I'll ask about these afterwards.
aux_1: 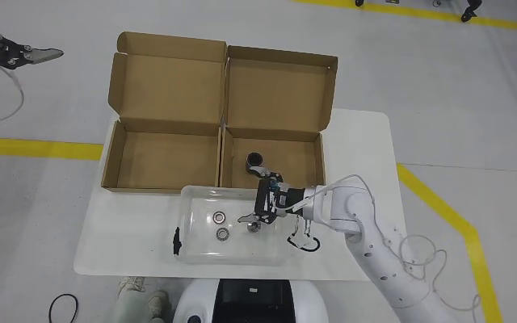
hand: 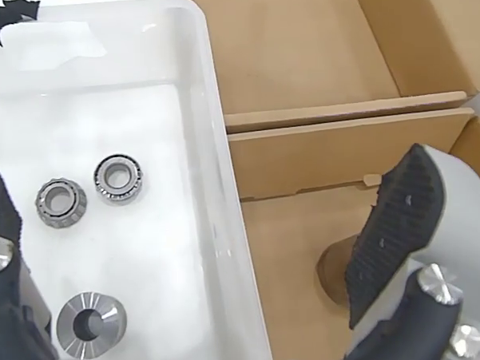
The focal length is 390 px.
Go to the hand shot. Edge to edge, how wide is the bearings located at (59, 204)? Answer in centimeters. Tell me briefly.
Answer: The bearings located at (59, 204) is approximately 3.7 centimetres in width.
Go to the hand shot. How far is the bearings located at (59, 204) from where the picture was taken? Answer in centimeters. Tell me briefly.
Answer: The camera sees the bearings located at (59, 204) at a depth of 30.2 centimetres.
